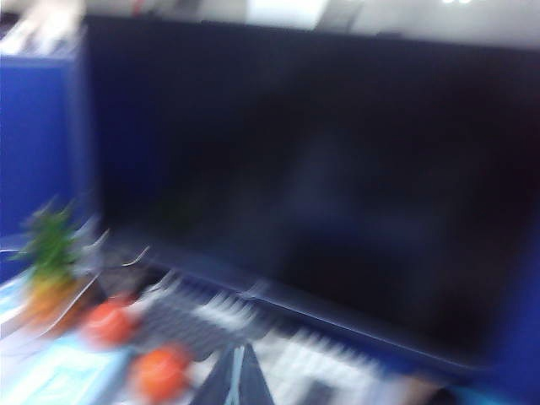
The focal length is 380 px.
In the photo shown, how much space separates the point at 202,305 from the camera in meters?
0.71

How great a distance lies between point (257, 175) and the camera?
488 millimetres

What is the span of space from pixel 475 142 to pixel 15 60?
742 mm

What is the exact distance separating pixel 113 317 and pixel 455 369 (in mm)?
490

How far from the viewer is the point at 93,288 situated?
0.70m

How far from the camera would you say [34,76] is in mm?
707

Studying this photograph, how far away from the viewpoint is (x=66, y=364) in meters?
0.57

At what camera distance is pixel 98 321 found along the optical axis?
59.9 centimetres

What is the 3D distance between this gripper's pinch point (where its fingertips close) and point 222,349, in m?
0.58

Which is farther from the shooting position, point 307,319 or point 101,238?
point 101,238

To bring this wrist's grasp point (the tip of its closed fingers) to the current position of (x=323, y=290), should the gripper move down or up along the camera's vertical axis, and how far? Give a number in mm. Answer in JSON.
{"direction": "down", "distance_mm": 81}

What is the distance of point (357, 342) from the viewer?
25.68 inches

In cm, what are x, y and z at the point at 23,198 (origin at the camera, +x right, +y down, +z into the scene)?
(-49.2, -0.5, 75.4)

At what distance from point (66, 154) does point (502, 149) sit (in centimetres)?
78.5

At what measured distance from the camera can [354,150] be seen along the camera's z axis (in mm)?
426

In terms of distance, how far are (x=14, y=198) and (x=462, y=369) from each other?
2.638 feet

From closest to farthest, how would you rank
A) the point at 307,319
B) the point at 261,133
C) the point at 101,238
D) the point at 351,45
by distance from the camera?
the point at 351,45
the point at 261,133
the point at 307,319
the point at 101,238

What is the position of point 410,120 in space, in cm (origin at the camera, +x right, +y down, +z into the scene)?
(14.0, -8.4, 39.7)

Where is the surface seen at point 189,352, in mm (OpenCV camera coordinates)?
(-138, 245, 624)

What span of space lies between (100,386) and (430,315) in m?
0.46

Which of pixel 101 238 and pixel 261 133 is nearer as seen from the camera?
pixel 261 133

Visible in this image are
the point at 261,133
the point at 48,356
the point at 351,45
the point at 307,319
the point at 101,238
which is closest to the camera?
the point at 351,45

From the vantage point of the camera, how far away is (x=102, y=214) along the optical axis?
25.13 inches

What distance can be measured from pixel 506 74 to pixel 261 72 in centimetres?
24.7

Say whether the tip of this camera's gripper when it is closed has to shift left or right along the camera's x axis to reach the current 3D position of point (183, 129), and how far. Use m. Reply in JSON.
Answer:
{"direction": "left", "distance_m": 0.113}

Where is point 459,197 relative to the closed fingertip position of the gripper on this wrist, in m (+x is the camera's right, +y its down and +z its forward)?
(0.200, -0.042, 0.304)
